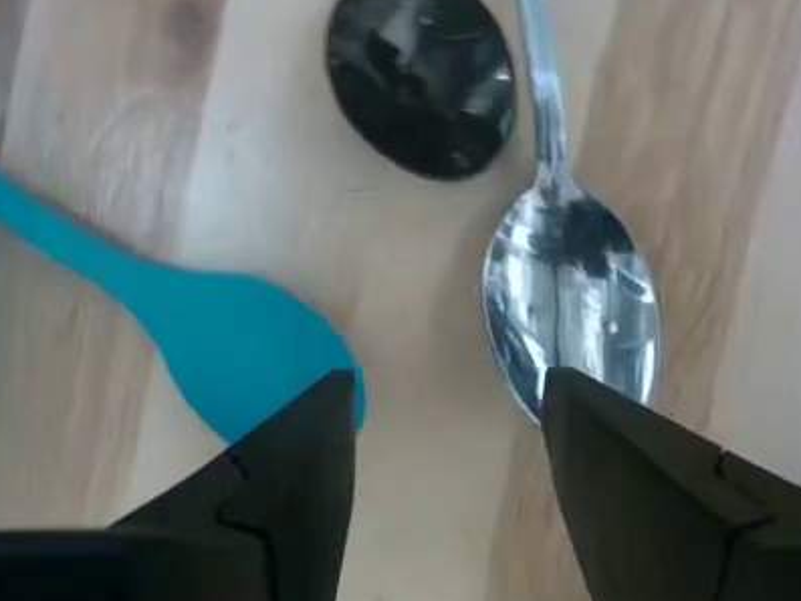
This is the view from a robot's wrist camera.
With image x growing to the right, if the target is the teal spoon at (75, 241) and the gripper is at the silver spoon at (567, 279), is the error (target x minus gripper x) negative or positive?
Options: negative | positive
negative
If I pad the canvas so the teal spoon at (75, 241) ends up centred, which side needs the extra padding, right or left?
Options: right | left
left
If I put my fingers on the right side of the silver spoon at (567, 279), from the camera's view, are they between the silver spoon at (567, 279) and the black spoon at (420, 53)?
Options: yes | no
no
